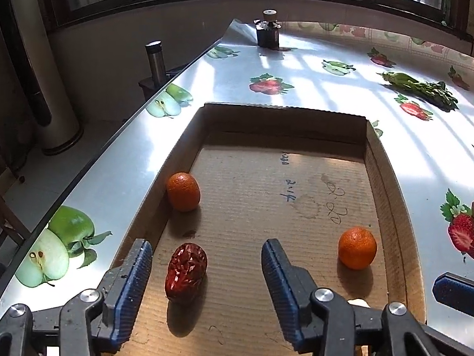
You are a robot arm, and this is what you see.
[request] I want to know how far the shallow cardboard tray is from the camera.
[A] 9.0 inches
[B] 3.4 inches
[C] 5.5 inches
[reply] A
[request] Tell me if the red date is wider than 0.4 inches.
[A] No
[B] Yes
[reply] B
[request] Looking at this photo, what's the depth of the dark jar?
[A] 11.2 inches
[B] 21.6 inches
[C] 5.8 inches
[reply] B
